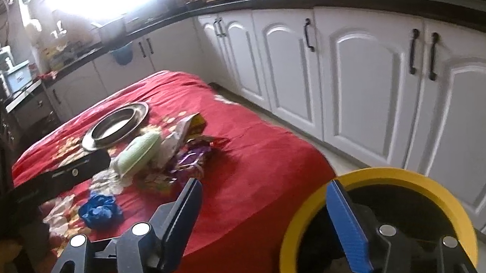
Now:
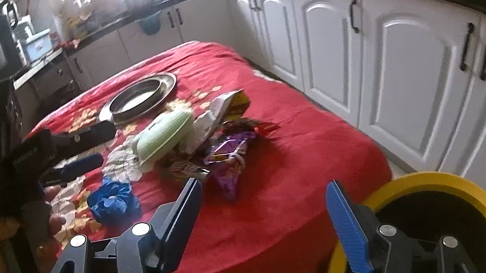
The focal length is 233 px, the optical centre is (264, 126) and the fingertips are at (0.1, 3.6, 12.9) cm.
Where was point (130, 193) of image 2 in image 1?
[114, 203]
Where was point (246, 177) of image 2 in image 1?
[205, 182]
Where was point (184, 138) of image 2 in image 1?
[155, 155]
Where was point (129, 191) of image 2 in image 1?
[113, 201]
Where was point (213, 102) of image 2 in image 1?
[178, 125]
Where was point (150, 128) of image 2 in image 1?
[127, 149]
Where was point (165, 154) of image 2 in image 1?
[140, 169]
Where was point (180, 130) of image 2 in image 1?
[151, 149]
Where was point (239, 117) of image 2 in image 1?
[198, 136]
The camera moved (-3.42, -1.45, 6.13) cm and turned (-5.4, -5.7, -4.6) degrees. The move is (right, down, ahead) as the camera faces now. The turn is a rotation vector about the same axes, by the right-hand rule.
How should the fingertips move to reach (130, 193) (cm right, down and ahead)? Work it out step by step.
Match in image 1: (114, 203)
Lens distortion: too large to triangulate
Depth ≈ 24.3 cm
Right of the camera ≈ -16.4 cm
Down from the camera ≈ 8.3 cm
From the fingertips = (right, down, depth) − fingertips = (-16.4, 8.3, 24.3) − (0.1, 3.6, 12.9) = (-16.5, 4.7, 11.4) cm
Between the fingers? no
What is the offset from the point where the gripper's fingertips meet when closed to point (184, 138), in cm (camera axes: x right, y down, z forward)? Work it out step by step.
Match in image 1: (155, 155)
Lens distortion: too large to triangulate
Depth ≈ 28.1 cm
Right of the camera ≈ -10.1 cm
Down from the camera ≈ 1.5 cm
From the fingertips = (right, down, depth) − fingertips = (-10.1, 1.5, 28.1) − (0.1, 3.6, 12.9) = (-10.2, -2.1, 15.2) cm
Between the fingers? no
